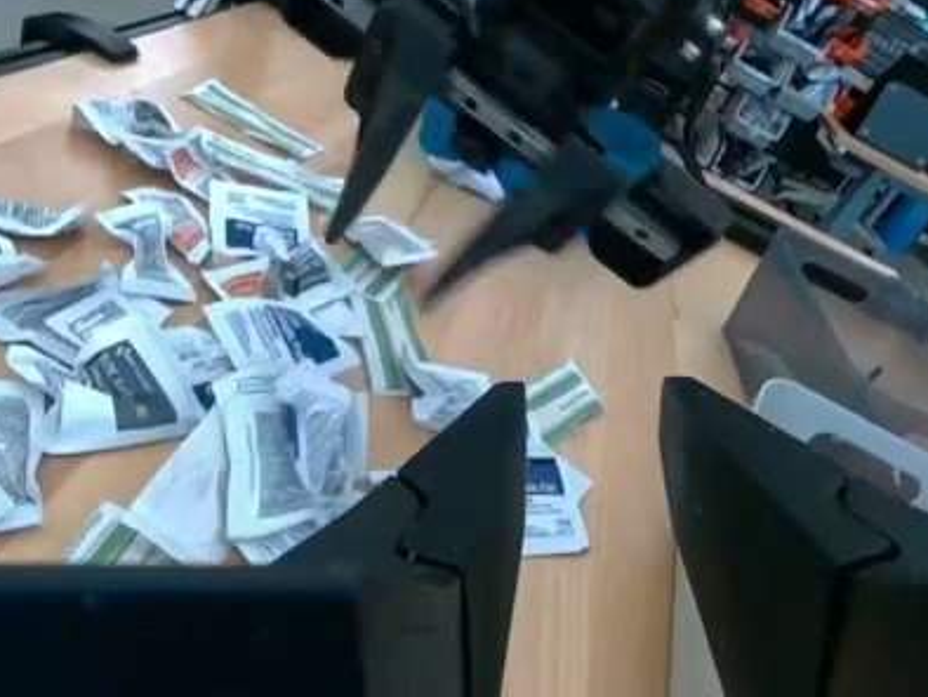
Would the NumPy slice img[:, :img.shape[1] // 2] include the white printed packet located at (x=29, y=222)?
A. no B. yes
B
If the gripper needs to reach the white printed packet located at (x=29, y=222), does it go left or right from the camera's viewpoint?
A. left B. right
A
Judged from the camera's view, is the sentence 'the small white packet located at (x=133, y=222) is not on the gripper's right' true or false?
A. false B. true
B
